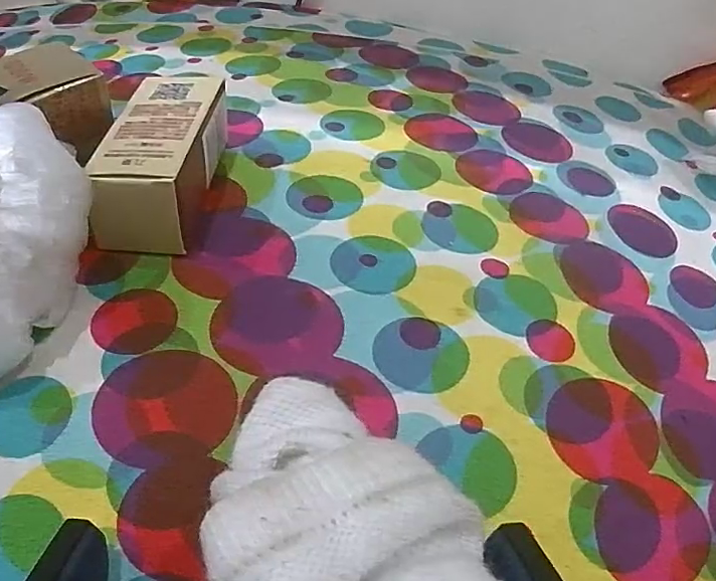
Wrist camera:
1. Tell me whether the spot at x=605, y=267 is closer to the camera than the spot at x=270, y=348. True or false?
False
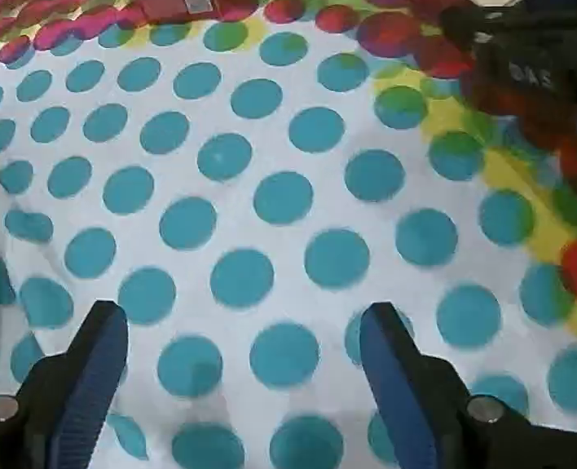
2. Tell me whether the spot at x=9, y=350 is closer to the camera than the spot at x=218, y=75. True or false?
True
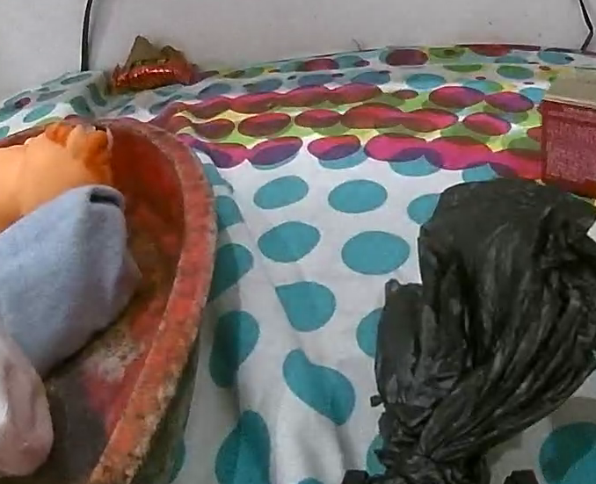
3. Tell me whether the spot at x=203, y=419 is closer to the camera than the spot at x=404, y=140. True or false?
True
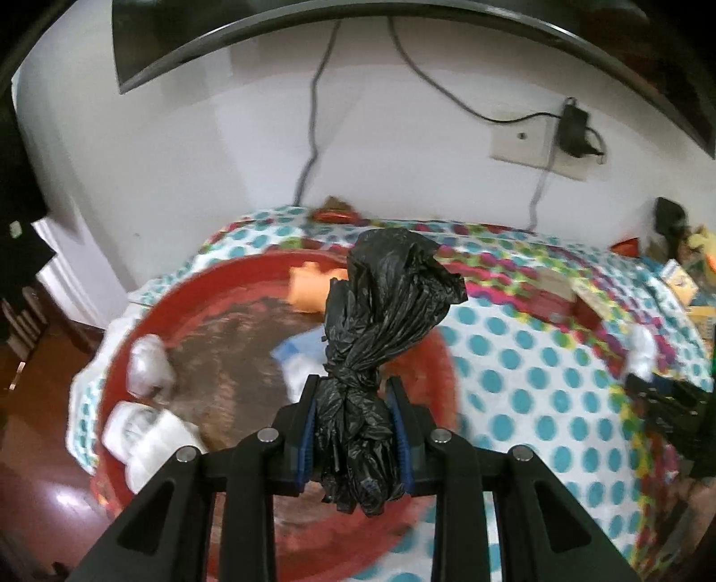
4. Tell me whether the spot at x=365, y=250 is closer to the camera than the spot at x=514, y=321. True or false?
True
